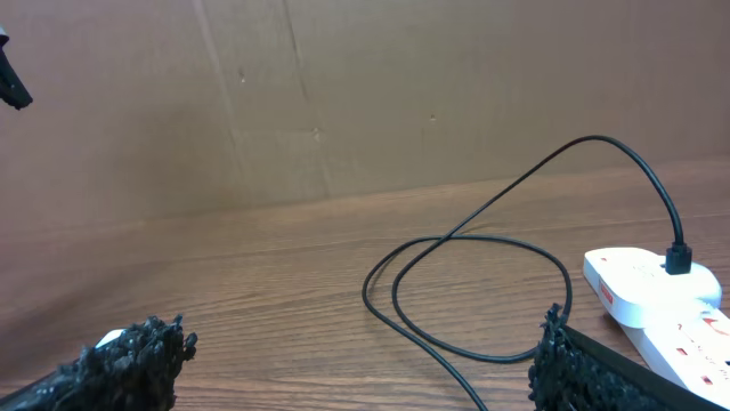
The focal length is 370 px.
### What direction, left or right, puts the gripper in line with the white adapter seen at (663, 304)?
I'd say right.

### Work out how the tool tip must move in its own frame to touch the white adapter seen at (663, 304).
It's 212 mm right, 100 mm down and 136 mm forward in the gripper's frame.

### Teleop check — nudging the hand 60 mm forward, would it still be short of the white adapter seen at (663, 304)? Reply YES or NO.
YES.

